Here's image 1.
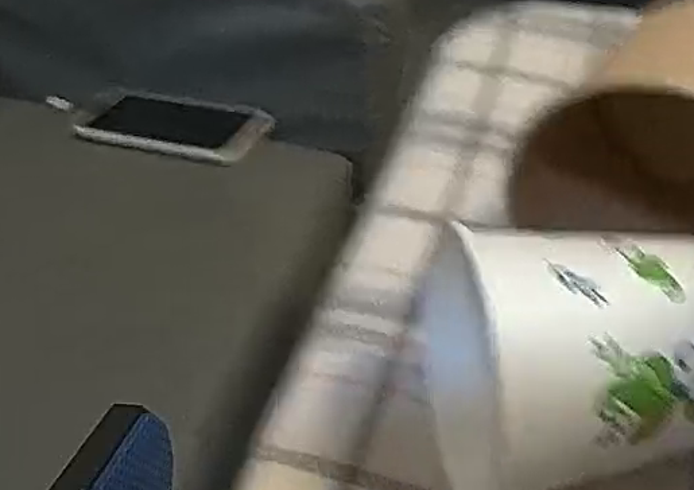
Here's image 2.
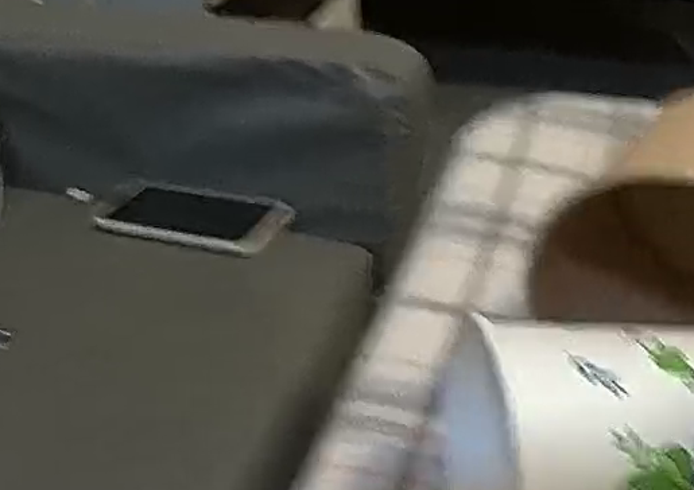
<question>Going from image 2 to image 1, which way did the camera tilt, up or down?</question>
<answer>down</answer>
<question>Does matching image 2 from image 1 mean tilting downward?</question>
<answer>no</answer>
